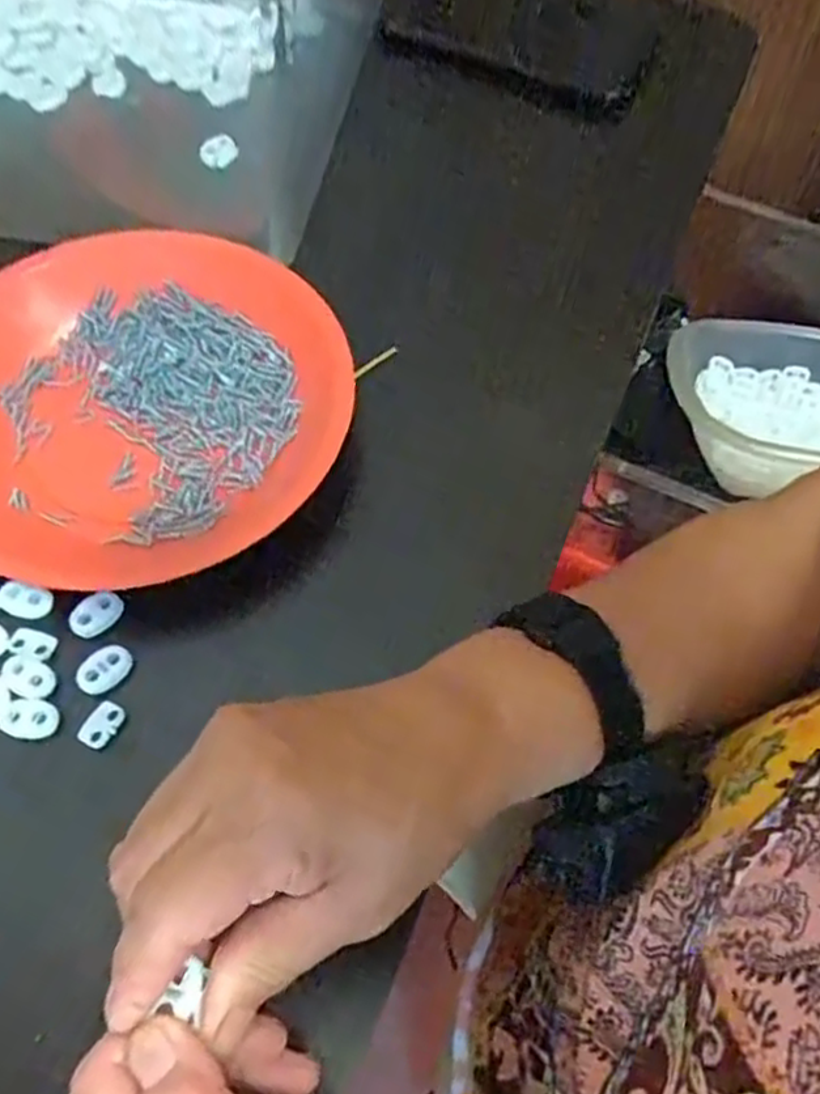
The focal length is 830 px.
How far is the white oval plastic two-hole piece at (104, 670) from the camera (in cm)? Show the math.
Endpoints: (80, 689), (128, 650)
True span ≈ 2.5 cm
Apparent span = √((128 - 80)² + (689 - 650)²) = 62 px
Distance = focal length × true span / apparent span = 830 × 2.5 / 62 = 33.5 cm
